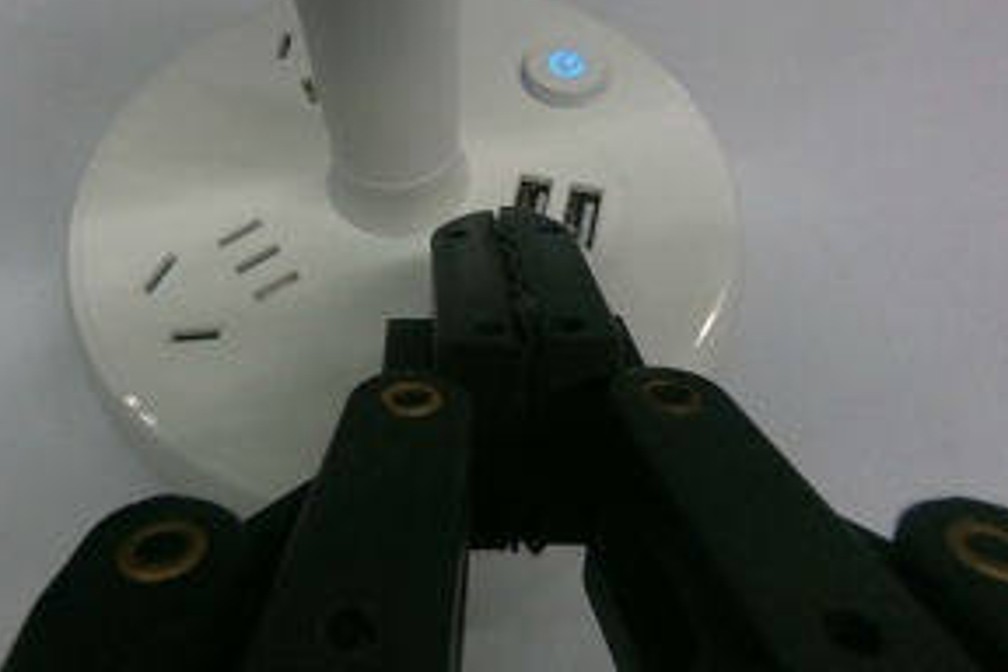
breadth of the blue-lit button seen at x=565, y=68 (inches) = 0.6
